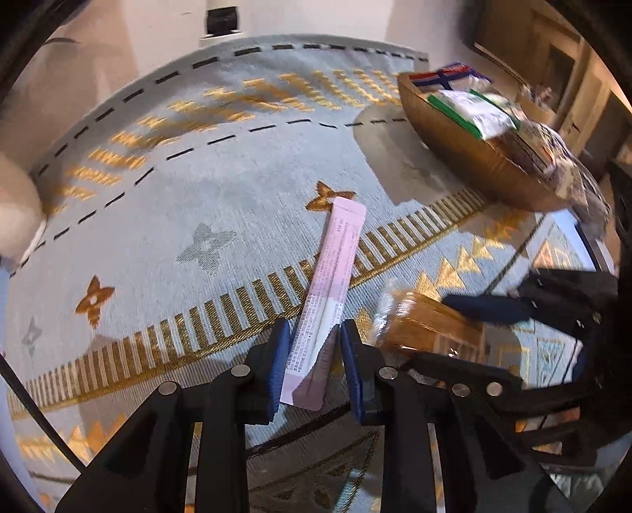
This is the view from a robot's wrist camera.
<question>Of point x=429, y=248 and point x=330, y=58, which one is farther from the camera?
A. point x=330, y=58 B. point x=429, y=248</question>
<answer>A. point x=330, y=58</answer>
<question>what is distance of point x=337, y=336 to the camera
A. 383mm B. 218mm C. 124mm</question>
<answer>C. 124mm</answer>
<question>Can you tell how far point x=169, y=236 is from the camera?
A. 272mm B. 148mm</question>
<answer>B. 148mm</answer>
